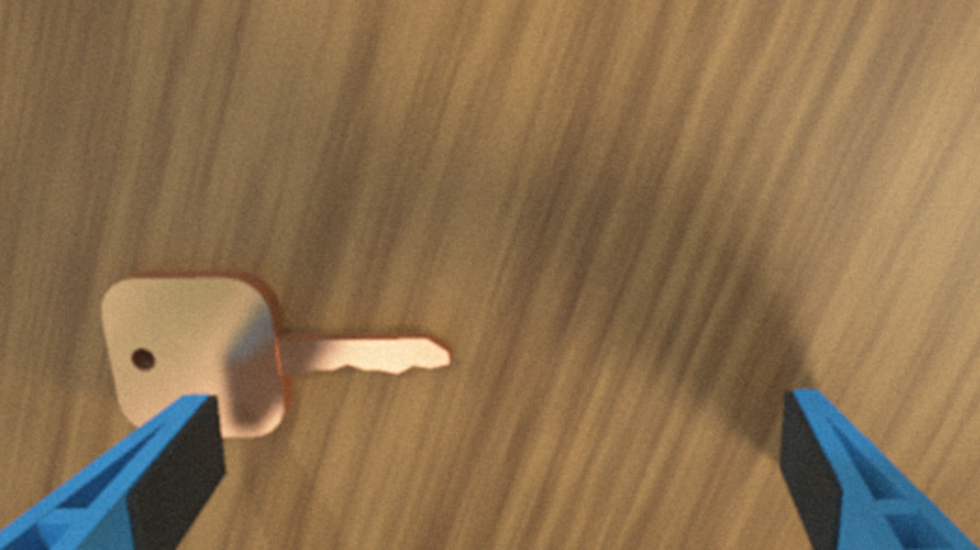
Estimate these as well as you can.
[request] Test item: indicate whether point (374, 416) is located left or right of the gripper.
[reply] Point (374, 416)? left.
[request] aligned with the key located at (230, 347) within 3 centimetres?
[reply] no
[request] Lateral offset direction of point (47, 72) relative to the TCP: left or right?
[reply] I'd say left.
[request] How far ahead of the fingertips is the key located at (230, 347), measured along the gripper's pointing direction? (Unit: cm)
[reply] 0.5 centimetres more.
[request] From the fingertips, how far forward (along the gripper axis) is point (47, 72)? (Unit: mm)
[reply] Approx. 10 millimetres.
